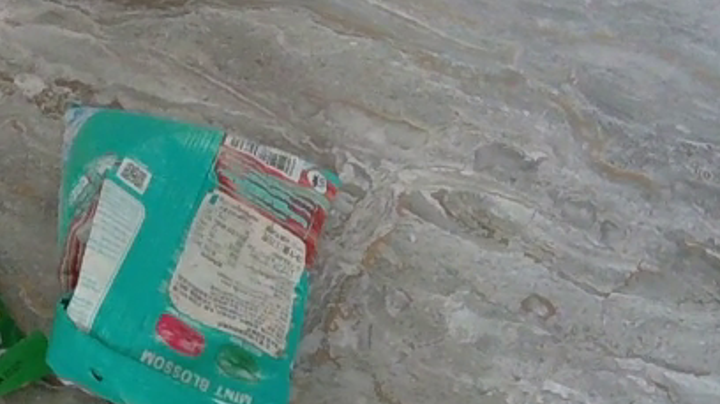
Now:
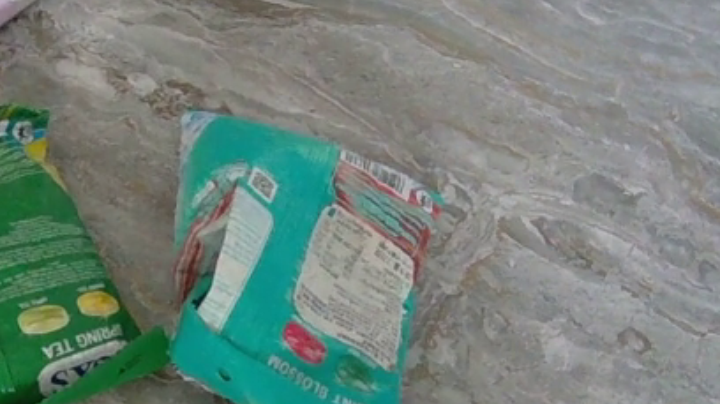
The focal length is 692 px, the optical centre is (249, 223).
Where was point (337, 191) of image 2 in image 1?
[220, 177]
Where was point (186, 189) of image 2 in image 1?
[64, 187]
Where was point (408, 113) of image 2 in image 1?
[304, 95]
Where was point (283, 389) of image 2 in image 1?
[157, 384]
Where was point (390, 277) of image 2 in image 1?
[280, 262]
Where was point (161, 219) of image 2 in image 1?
[51, 221]
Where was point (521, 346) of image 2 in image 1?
[424, 322]
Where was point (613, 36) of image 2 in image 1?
[510, 3]
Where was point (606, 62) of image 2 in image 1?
[503, 30]
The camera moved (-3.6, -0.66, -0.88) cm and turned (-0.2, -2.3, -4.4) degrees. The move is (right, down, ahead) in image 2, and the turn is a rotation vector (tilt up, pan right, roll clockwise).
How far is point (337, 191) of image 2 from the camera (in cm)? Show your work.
Match in image 1: (220, 177)
Lens distortion: small
With the camera's turn undone = (220, 177) rotated by (0.2, 2.3, 4.4) degrees = (251, 174)
Parallax in x = 251 - 337 = -86 px
Pixels from centre = 251 - 249 = 2 px
Depth = (focal length * move right - pixels from centre * move ahead) / parallax = (692 * (-3.6) - 2 * (-0.88)) / (-86) = (-2491.2 - (-1.76)) / (-86) = -2489.44 / (-86) = 28.9 cm
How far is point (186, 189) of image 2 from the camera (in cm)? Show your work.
Match in image 1: (64, 187)
Lens distortion: small
With the camera's turn undone = (64, 187) rotated by (0.2, 2.3, 4.4) degrees = (97, 172)
Parallax in x = 97 - 186 = -89 px
Pixels from centre = 97 - 249 = -152 px
Depth = (focal length * move right - pixels from centre * move ahead) / parallax = (692 * (-3.6) - (-152) * (-0.88)) / (-89) = (-2491.2 - 133.76) / (-89) = -2624.96 / (-89) = 29.5 cm
